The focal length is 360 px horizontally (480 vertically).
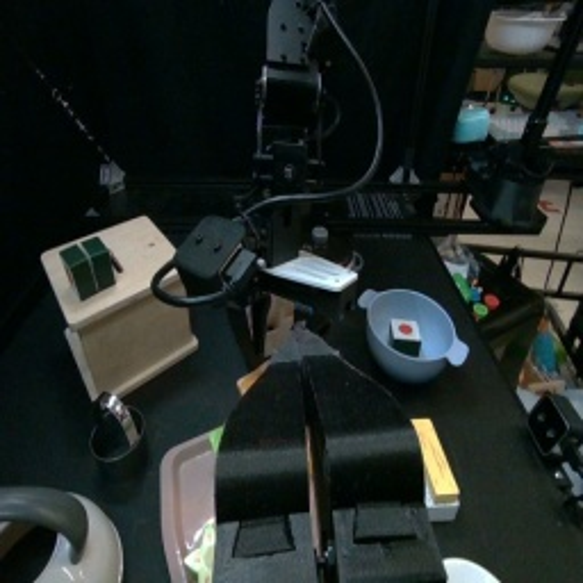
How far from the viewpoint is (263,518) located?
0.070 metres

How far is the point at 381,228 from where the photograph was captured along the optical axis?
2.400 feet

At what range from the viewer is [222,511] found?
7.0 centimetres

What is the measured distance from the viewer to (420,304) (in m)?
0.515

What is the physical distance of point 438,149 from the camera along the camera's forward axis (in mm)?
857

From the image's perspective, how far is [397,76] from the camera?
2.656ft
